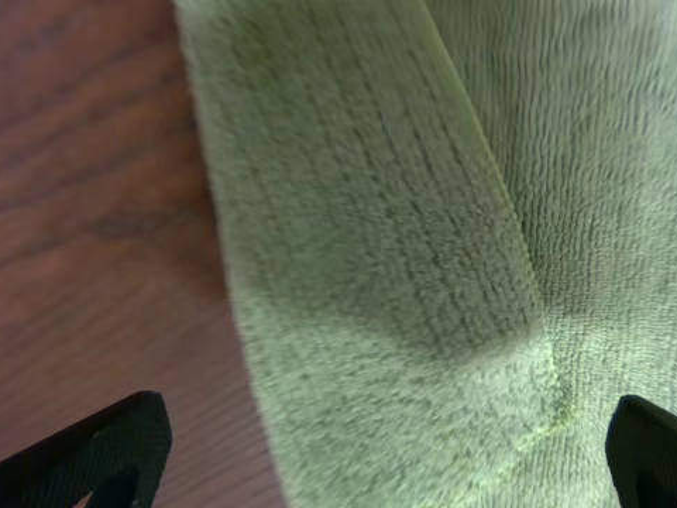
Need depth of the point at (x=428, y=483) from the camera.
0.118 m

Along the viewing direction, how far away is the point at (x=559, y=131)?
0.119 m

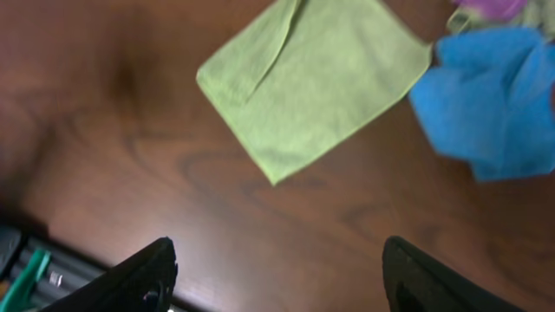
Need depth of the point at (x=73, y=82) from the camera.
0.452 m

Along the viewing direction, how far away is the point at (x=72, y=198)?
0.400 m

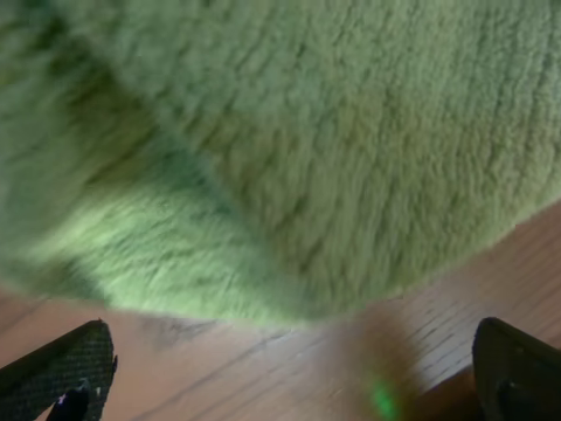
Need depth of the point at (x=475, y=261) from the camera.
0.170 m

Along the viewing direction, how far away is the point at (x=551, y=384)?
0.067 m

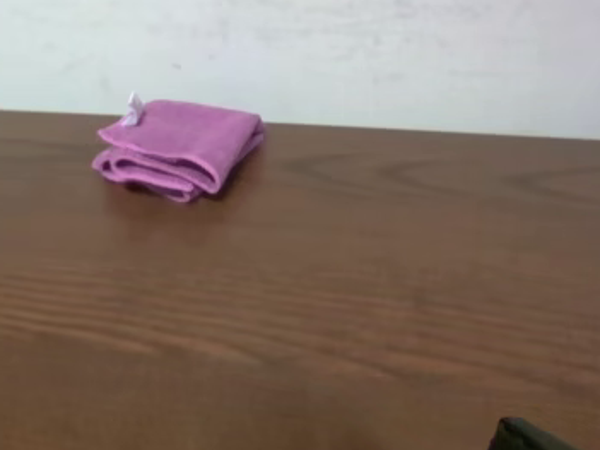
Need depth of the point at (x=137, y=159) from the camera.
0.450 m

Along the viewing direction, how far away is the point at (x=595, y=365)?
0.339 m

